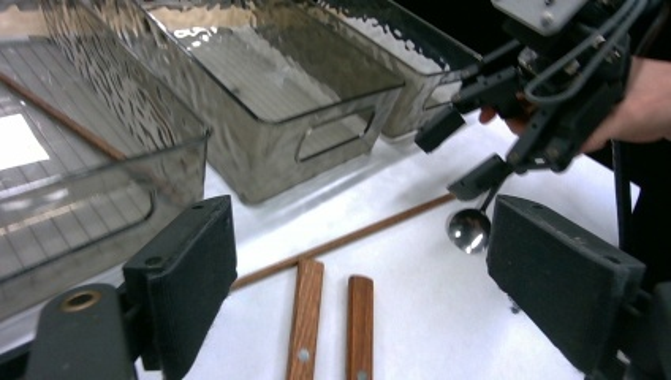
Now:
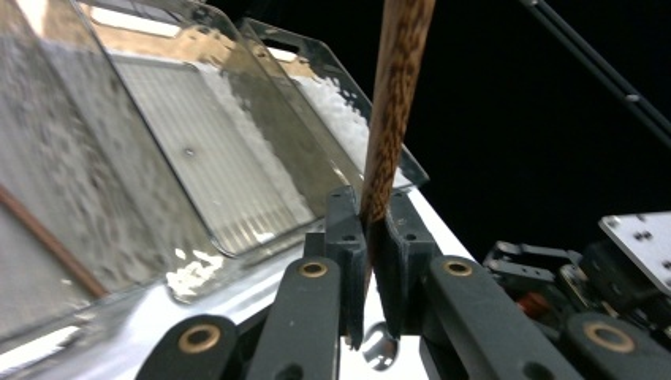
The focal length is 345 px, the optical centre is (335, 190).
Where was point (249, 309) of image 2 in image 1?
[320, 208]
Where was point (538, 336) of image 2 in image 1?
on the gripper
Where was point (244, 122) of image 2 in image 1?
[282, 60]
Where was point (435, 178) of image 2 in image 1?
hidden
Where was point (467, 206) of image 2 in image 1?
hidden
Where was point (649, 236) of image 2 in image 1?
moved
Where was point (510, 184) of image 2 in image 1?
hidden
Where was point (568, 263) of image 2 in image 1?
moved
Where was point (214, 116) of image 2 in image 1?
[255, 63]
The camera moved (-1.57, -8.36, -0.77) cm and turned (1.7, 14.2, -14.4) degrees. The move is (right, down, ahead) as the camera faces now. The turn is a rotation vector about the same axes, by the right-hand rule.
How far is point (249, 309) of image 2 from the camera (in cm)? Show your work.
In image 1: (320, 208)
Lens distortion: small
With the camera's turn undone = (320, 208) rotated by (-1.7, -14.2, 14.4) degrees = (227, 204)
Disparity in y = 204 − 309 = -105 px
Pixels from centre = 204 − 190 = 14 px
Depth = (focal length × move down − pixels from centre × move ahead) / disparity = (345 × (-8.36) − 14 × (-0.77)) / (-105) = (-2884.2 − (-10.78)) / (-105) = -2873.42 / (-105) = 27.4 cm
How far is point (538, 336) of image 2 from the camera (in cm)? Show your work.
In image 1: it moves with the camera, so can't triangulate
Depth by eye ≈ 5.1 cm
